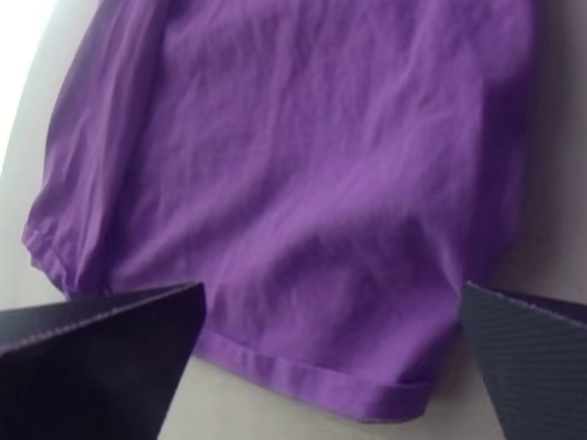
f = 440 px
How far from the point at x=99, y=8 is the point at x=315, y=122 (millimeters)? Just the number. 238
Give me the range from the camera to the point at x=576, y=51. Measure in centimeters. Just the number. 14.6
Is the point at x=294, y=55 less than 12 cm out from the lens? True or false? False
